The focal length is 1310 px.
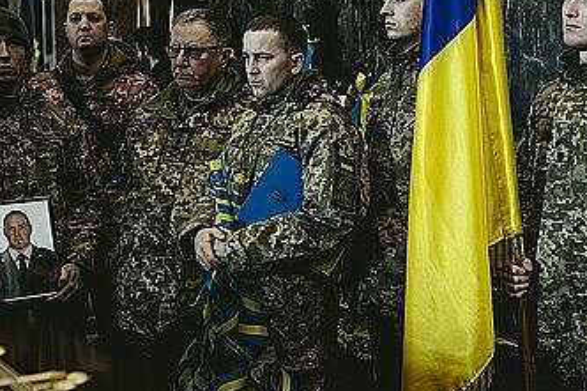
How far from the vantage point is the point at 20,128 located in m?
4.31

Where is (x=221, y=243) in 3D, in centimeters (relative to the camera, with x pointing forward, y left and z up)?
(354, 19, -13)

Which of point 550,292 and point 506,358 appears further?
point 506,358

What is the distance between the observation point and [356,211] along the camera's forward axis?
3.52 m

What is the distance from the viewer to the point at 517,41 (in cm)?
442

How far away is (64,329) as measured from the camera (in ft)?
9.31

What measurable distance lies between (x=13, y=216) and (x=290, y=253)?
1.00m

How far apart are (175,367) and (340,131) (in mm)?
1162

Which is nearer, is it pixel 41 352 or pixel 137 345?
pixel 41 352

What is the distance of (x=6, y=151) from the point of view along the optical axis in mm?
4262

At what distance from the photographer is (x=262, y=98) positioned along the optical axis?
3.69 metres

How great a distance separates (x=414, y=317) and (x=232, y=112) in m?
1.48

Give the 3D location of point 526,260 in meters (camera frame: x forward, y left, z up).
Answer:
(3.00, -0.54, -0.15)

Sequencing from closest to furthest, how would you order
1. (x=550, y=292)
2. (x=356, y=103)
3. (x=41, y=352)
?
(x=41, y=352) < (x=550, y=292) < (x=356, y=103)

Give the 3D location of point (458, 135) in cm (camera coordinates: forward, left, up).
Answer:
(297, -38, 14)

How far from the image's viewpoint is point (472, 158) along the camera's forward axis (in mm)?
2953

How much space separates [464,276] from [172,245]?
1494 millimetres

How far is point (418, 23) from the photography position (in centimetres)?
385

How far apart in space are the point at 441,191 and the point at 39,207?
150 cm

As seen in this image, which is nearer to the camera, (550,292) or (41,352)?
(41,352)

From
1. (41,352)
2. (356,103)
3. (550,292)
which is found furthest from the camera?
(356,103)

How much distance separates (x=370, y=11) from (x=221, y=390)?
221cm

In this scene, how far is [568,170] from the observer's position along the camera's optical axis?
3.19 meters
